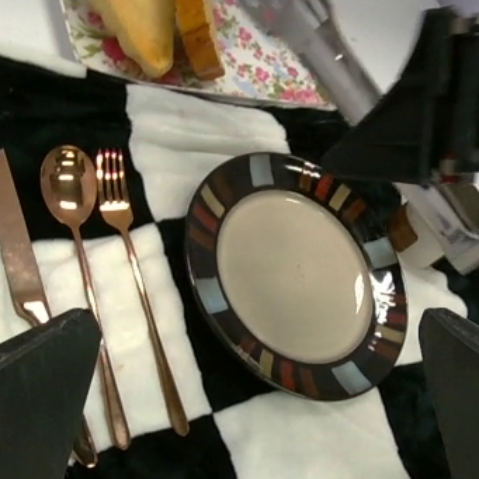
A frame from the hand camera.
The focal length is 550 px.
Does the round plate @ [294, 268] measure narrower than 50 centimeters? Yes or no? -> yes
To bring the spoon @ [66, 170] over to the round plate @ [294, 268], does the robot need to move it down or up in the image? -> down
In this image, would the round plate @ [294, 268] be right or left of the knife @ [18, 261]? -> right
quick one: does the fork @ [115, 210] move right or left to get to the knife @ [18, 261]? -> left
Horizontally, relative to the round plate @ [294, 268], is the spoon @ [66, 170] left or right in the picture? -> left
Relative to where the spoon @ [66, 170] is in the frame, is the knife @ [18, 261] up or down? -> down
